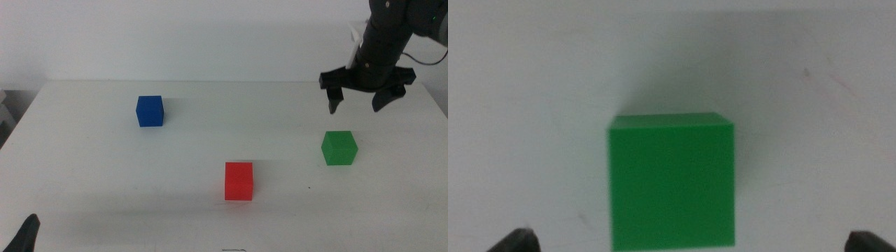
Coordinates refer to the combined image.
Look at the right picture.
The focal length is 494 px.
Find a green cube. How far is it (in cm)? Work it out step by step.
Location: (672, 182)
Opposite edges: (609, 184), (734, 178)
Size in the image = √((734 − 609)² + (184 − 178)²) = 125 px
Real size ≈ 5.1 cm
Depth = focal length × real size / size in the image = 494 × 5.1 / 125 = 20.2 cm
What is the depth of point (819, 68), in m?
0.247
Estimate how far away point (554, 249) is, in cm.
24.7
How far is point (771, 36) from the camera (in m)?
0.244
